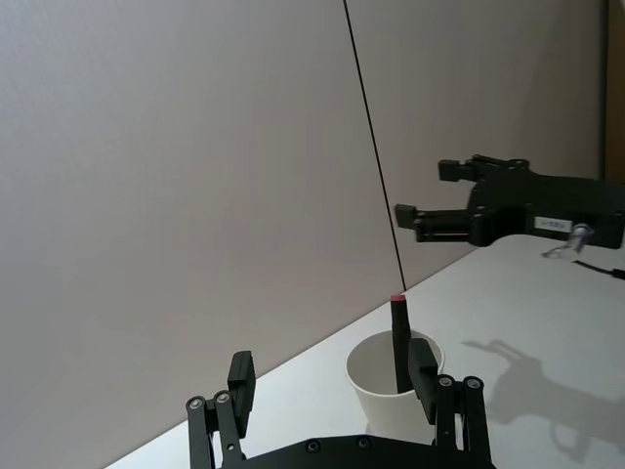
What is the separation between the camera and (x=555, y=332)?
458 millimetres

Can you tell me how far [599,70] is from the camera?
0.721m

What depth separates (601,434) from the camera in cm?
33.9

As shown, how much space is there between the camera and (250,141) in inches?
17.94

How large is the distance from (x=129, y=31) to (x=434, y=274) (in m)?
0.537

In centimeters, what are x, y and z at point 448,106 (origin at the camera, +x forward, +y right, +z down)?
(58.1, 20.4, -18.5)

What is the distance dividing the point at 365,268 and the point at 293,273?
0.118 meters

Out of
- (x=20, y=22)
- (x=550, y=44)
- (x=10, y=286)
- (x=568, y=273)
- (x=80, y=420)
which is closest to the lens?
(x=20, y=22)

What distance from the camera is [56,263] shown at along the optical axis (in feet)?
1.264

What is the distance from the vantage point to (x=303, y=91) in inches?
18.62

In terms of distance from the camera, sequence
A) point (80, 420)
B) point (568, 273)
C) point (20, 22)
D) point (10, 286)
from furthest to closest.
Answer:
point (568, 273) → point (80, 420) → point (10, 286) → point (20, 22)

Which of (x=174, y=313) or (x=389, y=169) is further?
(x=389, y=169)

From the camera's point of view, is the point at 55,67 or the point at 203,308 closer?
the point at 55,67

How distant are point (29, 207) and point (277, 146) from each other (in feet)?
0.869

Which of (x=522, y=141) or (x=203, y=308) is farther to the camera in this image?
(x=522, y=141)

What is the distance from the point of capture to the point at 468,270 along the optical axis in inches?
24.47

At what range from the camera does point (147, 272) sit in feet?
1.411

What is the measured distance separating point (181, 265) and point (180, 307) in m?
0.052

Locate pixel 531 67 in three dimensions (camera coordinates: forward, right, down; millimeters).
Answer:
(641, 366, -270)

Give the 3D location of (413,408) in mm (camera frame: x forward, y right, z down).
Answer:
(296, 77, 139)

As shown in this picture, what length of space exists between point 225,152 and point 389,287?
0.326 m

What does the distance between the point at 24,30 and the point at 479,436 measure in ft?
1.477

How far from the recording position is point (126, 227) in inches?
16.16
